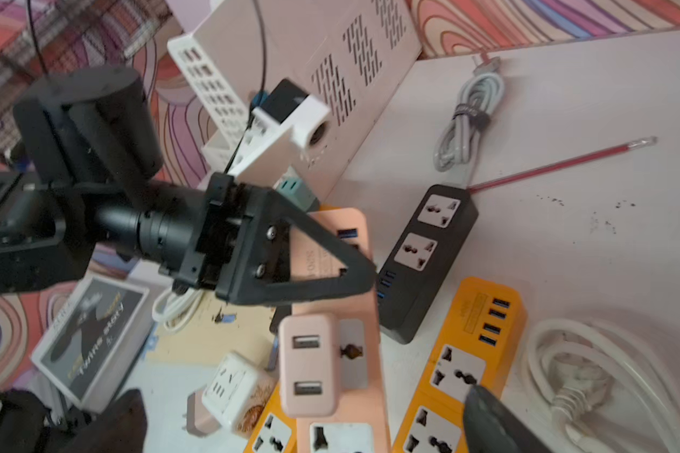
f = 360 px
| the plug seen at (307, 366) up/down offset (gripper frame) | 5 cm down |
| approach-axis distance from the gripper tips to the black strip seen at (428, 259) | 23 cm |
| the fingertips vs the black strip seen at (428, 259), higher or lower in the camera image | lower |
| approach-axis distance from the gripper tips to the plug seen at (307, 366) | 5 cm |
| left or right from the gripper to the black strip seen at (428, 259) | right |
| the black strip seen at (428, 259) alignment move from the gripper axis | 12 cm to the right / 12 cm down |
